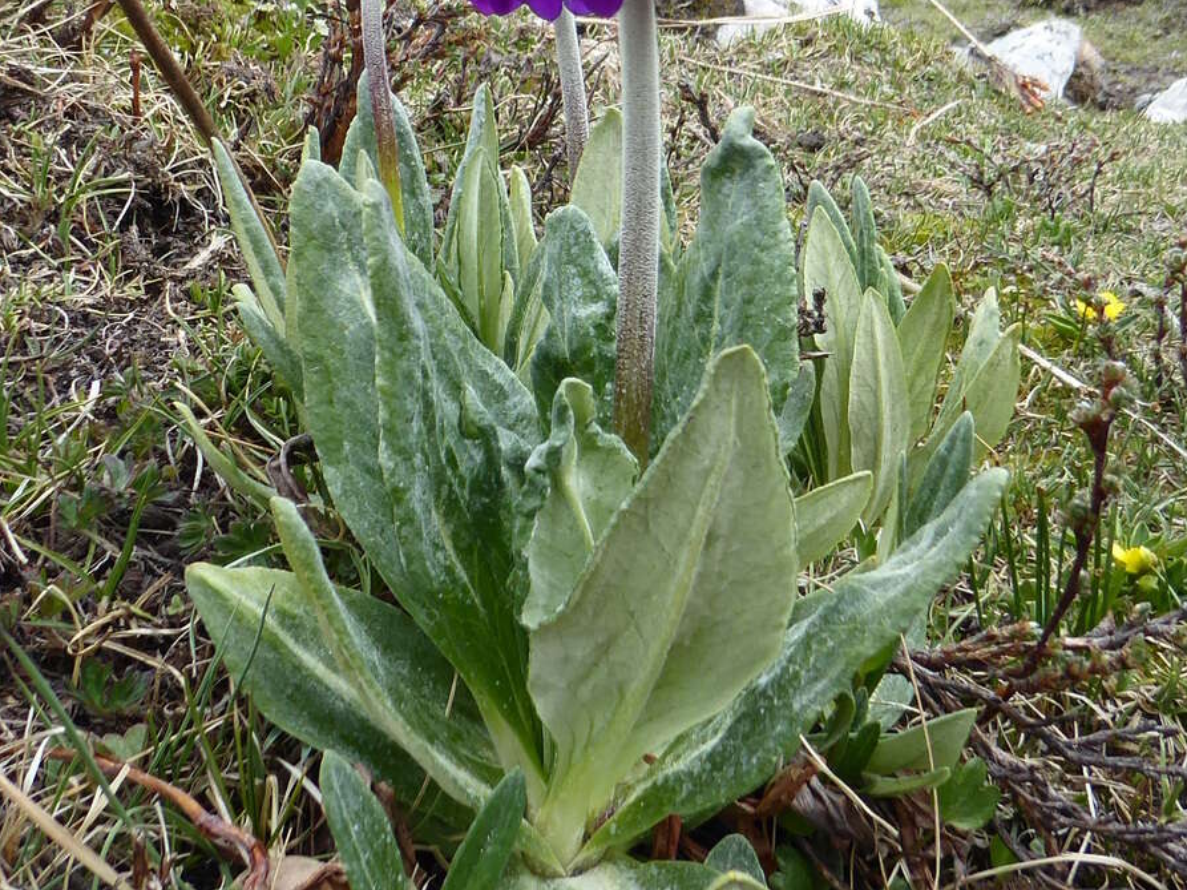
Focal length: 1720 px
Prompt: Which would the camera see as farther away: the flower stalk at pixel (637, 221) or the point at (47, 357)?
Response: the point at (47, 357)

Prompt: is the point at (1150, 869) nearer to camera compared to the point at (105, 458)
Response: yes

Prompt: Work out how far the green leaf at pixel (416, 437) is from the camera's viewpoint. A rough figure will do.
Response: 276 mm

Prompt: From this vantage point, how far off is the basal leaf at pixel (733, 278)? A rough figure will do.
Response: 302 mm

Prompt: Find the depth of the point at (585, 301). A rough figure will do.
Response: 306 mm

